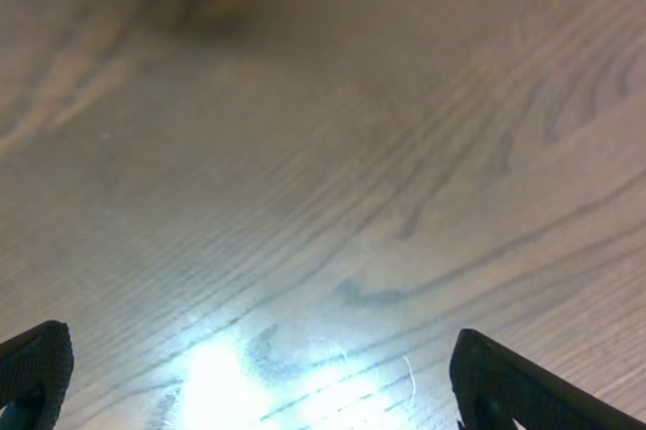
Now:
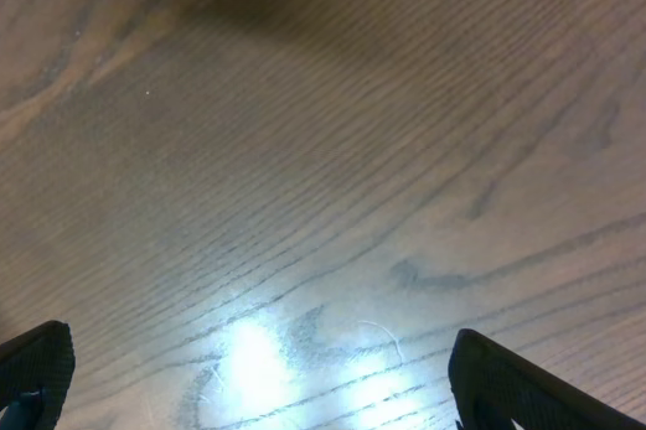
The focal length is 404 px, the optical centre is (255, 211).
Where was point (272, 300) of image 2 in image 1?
[228, 323]
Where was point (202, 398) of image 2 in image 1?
[166, 423]
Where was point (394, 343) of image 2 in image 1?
[343, 356]
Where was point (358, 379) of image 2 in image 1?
[313, 393]
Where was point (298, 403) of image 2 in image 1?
[258, 420]
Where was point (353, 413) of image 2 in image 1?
[310, 426]
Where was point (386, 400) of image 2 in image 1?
[339, 411]
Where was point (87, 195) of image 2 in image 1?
[49, 232]
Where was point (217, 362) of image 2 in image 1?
[179, 386]
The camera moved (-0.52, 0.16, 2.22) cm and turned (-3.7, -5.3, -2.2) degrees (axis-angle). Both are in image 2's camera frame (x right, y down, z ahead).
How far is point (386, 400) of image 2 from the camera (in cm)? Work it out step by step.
Match in image 1: (339, 411)
Lens distortion: small
Corrected for the turn = (339, 411) rotated by (3.7, 5.3, 2.2) degrees = (368, 387)
Shift in x = 368 - 386 = -18 px
Pixels from centre = 368 - 255 = 113 px
Depth = (focal length * move right - pixels from centre * move ahead) / shift = (404 * (-0.52) - 113 * 2.22) / (-18) = (-210.08 - 250.86) / (-18) = -460.94 / (-18) = 25.6 cm
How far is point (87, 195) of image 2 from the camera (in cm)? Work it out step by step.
Match in image 1: (49, 232)
Lens distortion: small
Corrected for the turn = (49, 232) rotated by (3.7, 5.3, 2.2) degrees = (94, 199)
Shift in x = 94 - 87 = 7 px, too small to triangulate
Depth ~ 24.1 cm
